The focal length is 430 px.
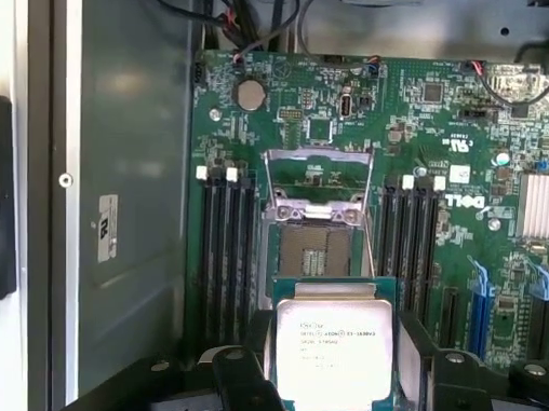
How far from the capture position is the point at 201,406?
99 millimetres

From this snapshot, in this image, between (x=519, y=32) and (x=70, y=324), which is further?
(x=519, y=32)

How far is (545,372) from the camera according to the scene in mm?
94

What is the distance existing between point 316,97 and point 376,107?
0.041 meters

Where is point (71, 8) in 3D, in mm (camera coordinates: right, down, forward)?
(-68, -67, 146)

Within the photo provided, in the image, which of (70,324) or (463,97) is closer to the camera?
(70,324)

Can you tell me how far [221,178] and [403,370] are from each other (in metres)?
0.184

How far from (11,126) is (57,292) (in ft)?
0.774

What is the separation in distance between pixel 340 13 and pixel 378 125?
84 mm

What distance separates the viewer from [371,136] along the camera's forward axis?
28.4 cm

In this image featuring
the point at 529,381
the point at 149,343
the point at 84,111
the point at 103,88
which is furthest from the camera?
the point at 149,343

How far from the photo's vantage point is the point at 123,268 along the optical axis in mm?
217

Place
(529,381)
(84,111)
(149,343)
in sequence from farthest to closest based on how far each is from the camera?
1. (149,343)
2. (84,111)
3. (529,381)

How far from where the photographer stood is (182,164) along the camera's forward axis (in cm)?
29.2

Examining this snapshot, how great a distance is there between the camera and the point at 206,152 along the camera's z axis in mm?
299

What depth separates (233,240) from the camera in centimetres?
29.9

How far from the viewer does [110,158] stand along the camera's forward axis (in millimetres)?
196

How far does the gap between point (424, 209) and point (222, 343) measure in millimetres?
170

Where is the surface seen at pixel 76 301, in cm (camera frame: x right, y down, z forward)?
(-7.1, 3.5, 15.6)

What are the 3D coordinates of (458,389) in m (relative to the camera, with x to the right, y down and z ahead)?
(0.039, 0.039, 0.087)

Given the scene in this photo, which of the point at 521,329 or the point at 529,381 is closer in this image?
the point at 529,381

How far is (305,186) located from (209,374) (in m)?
0.196

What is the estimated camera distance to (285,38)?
0.984 ft
